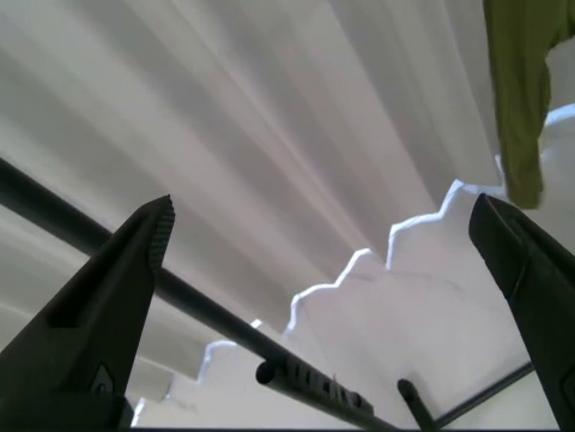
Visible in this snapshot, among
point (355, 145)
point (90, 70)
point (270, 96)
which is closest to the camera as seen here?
point (90, 70)

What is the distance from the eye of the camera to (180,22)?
74.5 cm

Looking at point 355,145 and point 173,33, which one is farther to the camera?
point 355,145

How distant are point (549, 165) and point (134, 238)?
1.314m

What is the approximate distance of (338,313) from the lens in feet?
4.133

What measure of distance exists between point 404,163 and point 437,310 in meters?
0.429

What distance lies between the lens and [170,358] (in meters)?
1.310

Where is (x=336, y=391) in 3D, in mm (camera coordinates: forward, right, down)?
(513, 64, 233)

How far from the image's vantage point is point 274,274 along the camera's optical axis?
49.59 inches

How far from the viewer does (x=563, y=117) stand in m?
1.225

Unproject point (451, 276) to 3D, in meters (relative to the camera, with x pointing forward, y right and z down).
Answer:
(1.133, 0.478, 0.177)

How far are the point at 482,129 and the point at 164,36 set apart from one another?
845 mm

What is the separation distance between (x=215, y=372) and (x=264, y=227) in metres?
0.610

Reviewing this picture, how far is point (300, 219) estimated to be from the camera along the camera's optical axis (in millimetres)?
1146

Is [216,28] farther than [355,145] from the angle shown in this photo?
No

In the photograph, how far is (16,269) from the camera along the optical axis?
95.4 centimetres

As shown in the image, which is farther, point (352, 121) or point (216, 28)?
point (352, 121)

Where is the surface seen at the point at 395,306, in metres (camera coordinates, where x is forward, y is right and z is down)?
(1.171, 0.327, 0.274)

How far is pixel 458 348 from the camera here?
3.338ft

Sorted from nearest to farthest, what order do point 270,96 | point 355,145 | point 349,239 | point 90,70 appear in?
point 90,70 → point 270,96 → point 355,145 → point 349,239

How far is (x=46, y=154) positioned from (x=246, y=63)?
0.454 m

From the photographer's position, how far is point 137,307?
178 mm

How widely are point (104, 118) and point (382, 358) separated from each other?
939 mm
